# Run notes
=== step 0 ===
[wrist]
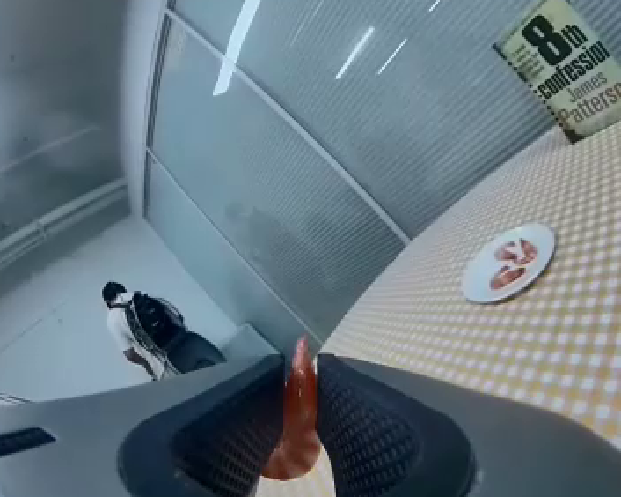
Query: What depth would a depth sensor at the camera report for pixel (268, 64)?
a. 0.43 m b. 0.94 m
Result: b
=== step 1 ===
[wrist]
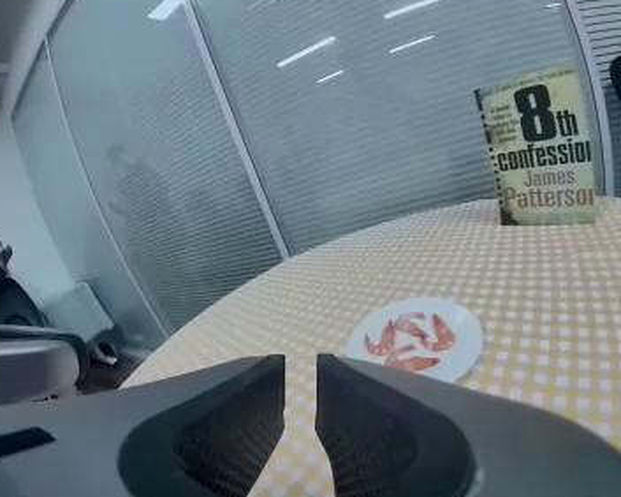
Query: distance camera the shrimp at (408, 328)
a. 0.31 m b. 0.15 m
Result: a
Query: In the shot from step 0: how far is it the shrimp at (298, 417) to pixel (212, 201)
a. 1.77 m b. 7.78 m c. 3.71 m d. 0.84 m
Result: a
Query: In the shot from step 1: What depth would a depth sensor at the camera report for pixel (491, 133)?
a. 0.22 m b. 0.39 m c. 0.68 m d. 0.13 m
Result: b
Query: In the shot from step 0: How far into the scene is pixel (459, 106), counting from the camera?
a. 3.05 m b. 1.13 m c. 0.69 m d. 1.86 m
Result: c
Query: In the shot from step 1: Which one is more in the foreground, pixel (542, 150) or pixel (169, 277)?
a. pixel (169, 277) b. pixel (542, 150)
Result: b
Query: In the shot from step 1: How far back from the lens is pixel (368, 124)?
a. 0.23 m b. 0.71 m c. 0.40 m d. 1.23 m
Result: b
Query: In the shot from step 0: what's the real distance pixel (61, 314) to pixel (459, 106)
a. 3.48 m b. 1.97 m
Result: a
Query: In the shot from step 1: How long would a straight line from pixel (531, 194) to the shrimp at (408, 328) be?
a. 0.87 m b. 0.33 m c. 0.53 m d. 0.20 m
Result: b
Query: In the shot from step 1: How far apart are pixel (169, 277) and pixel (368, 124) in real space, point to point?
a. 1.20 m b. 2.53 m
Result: a
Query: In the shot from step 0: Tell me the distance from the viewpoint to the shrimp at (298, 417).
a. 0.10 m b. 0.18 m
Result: a
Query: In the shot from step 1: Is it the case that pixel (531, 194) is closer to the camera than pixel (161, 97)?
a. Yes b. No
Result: a
